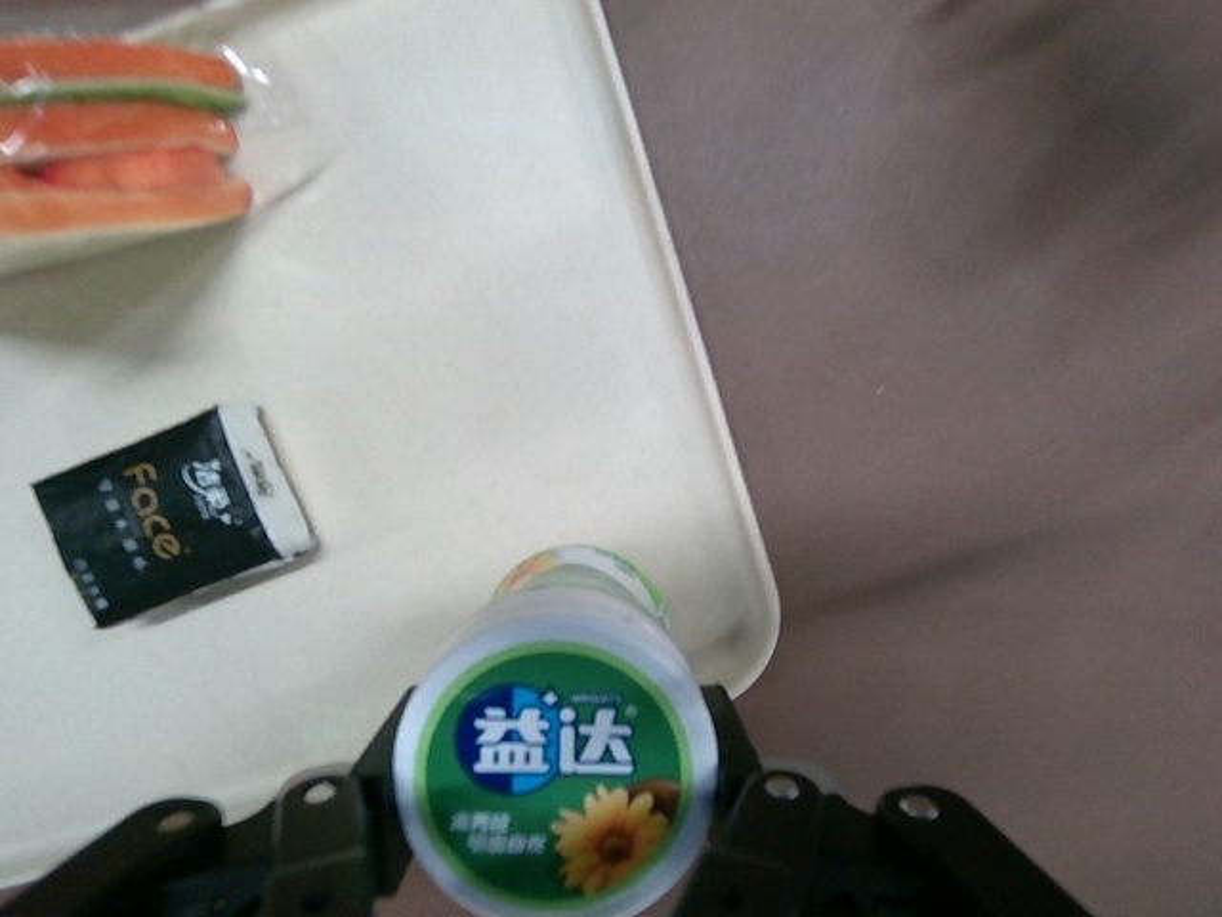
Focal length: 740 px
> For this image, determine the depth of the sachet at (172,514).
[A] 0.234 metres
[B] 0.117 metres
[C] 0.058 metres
A
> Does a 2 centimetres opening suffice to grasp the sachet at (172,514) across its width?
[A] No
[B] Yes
A
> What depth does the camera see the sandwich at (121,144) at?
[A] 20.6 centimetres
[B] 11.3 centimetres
A
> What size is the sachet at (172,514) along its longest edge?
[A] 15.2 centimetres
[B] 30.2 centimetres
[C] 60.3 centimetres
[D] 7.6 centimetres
D
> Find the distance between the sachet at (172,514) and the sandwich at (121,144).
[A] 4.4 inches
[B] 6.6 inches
A
